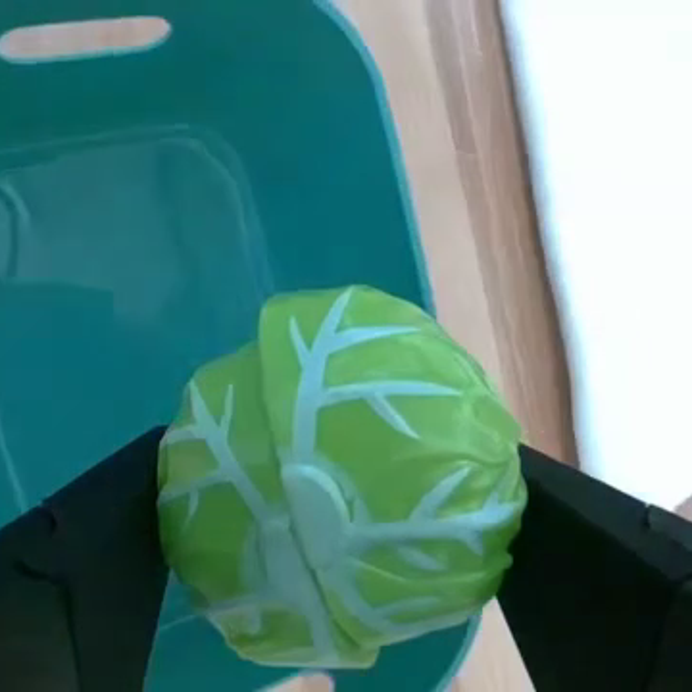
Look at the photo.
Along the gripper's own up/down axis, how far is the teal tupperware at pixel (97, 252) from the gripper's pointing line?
up by 2.5 cm
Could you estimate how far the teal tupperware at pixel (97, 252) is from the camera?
approximately 16.1 cm
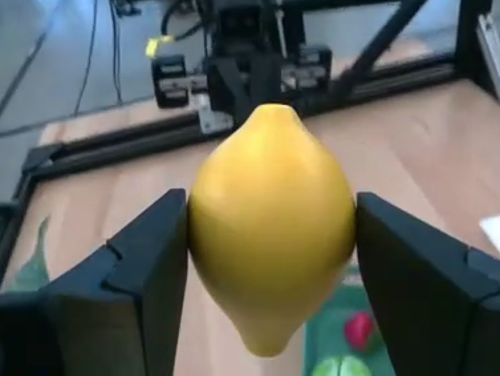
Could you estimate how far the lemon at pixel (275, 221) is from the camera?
approximately 9.1 cm
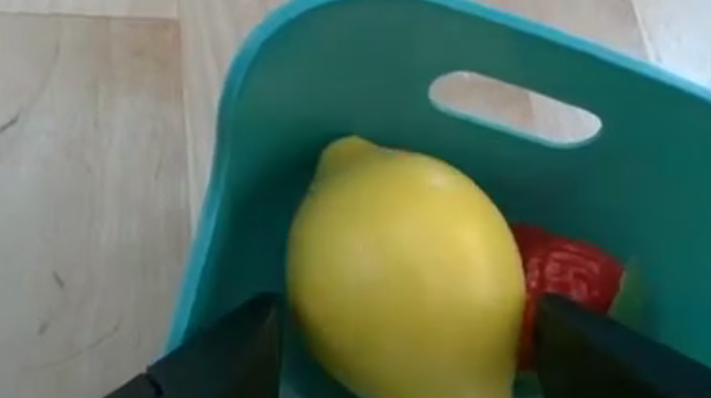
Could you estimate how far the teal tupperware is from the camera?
approximately 11.5 cm
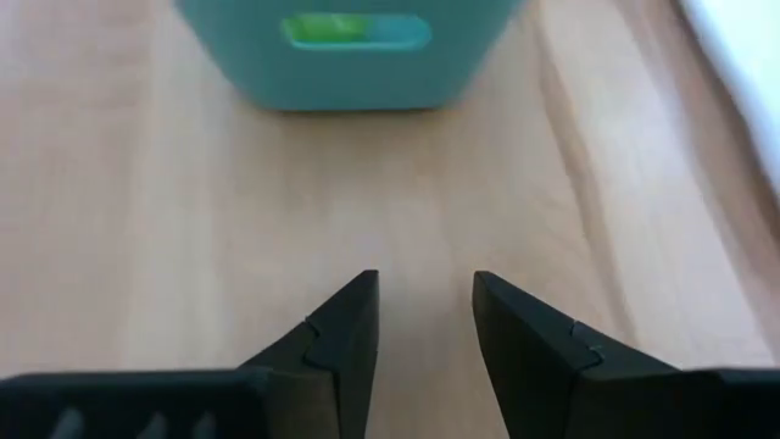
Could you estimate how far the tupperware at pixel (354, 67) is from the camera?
approximately 10.6 cm
